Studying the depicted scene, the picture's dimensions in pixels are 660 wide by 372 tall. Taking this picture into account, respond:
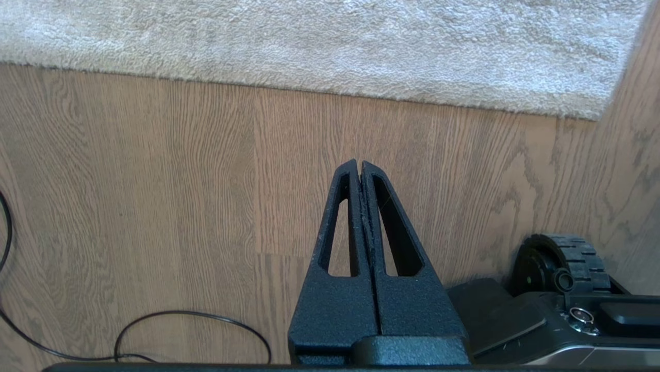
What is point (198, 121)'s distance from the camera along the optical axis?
48.8 centimetres

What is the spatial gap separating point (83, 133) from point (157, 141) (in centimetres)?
11.4

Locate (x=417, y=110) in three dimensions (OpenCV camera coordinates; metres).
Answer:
(0.125, -0.115, 0.472)

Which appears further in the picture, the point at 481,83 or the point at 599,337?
the point at 481,83

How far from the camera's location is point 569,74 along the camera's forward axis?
437mm

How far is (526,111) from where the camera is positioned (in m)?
0.461

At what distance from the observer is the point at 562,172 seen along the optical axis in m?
0.504

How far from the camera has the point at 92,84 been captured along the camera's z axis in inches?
18.58

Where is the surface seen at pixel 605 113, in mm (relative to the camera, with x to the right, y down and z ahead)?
(391, -111, 466)

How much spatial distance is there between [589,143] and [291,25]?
1.497ft

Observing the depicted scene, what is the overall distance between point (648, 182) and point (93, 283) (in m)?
0.959

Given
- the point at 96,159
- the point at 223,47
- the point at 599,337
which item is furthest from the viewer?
the point at 96,159

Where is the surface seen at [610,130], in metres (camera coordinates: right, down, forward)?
(0.405, -0.089, 0.476)

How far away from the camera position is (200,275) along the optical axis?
0.604m

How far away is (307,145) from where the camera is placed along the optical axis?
0.497 m

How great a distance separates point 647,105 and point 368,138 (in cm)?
39.1

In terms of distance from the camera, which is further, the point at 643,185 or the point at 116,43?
the point at 643,185

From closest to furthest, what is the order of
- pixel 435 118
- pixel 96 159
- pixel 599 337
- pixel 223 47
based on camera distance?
1. pixel 599 337
2. pixel 223 47
3. pixel 435 118
4. pixel 96 159

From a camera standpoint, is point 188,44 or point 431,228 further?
point 431,228

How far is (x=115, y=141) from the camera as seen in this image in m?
0.507

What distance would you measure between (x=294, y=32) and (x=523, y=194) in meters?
0.417

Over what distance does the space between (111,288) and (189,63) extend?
456mm

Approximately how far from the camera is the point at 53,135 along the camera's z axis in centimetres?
50.9
